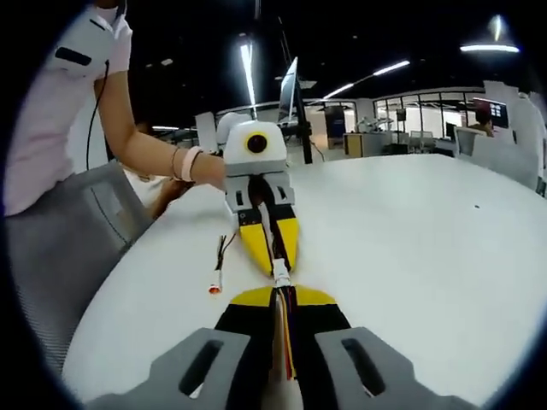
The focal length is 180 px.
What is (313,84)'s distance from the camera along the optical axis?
4.58m

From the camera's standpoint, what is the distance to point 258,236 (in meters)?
0.16

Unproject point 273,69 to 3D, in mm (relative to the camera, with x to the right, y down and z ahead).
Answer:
(-141, -3485, 3542)

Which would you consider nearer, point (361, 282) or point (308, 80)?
point (361, 282)

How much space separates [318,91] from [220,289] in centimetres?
632.7

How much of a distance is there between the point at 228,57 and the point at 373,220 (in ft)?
13.02

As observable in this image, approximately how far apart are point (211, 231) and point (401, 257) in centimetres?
24.5

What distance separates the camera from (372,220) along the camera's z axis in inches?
8.44

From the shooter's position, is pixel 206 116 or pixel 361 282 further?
pixel 206 116

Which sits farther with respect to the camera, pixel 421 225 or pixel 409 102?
pixel 409 102

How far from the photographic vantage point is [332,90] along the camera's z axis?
4.87 metres

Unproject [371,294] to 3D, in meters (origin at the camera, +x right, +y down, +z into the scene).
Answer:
(0.070, 0.066, 0.114)

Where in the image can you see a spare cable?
(218, 266)

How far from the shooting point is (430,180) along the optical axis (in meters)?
0.32

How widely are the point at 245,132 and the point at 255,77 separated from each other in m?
5.01

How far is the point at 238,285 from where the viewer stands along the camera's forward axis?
0.15 metres

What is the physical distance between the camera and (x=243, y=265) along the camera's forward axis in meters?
0.17

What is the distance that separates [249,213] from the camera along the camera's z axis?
0.18m
